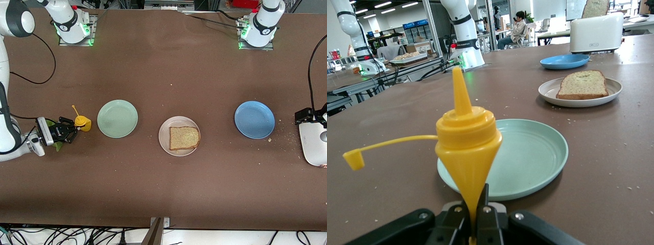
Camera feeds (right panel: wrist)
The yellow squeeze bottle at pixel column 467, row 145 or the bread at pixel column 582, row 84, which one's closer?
the yellow squeeze bottle
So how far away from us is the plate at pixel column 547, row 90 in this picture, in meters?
around 0.559 meters
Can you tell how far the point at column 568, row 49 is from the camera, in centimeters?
around 120.3 centimeters
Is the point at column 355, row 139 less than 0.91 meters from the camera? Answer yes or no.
yes
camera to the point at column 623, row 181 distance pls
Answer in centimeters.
around 24.6 centimeters
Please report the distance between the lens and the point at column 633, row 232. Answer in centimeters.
around 19.0 centimeters
